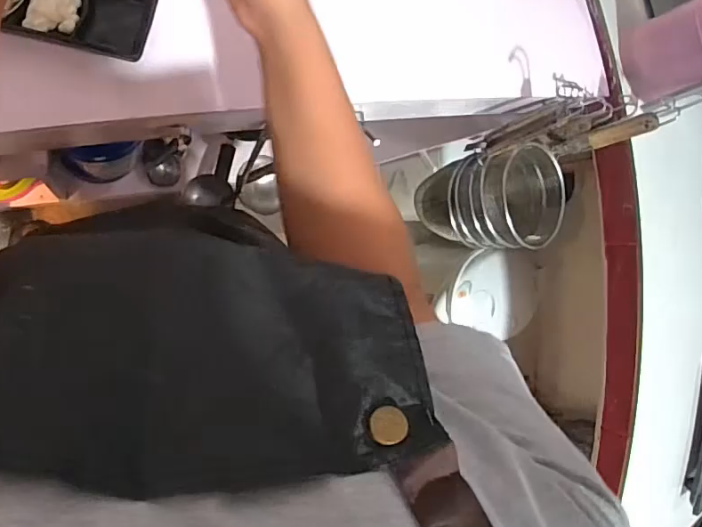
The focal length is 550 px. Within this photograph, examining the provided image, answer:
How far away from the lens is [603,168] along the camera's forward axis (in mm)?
722

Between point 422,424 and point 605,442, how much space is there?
0.689 meters

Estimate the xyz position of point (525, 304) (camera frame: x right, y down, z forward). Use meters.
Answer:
(0.395, 0.095, 1.175)

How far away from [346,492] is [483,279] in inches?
38.81

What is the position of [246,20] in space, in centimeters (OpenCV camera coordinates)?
(-6.4, -16.3, 33.7)

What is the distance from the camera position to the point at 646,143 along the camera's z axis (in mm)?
658

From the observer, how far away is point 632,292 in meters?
0.699

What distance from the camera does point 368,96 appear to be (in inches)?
22.28

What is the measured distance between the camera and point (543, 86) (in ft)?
2.017

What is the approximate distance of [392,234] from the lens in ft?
1.208

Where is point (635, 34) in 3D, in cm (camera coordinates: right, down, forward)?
(44.6, -29.6, 67.3)

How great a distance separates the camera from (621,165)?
67.9 cm

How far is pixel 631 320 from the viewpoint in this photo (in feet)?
2.319

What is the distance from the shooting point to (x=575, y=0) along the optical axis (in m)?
0.656

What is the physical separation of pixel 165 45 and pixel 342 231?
0.235m

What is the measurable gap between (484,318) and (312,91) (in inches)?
34.23

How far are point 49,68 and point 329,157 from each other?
24.2cm
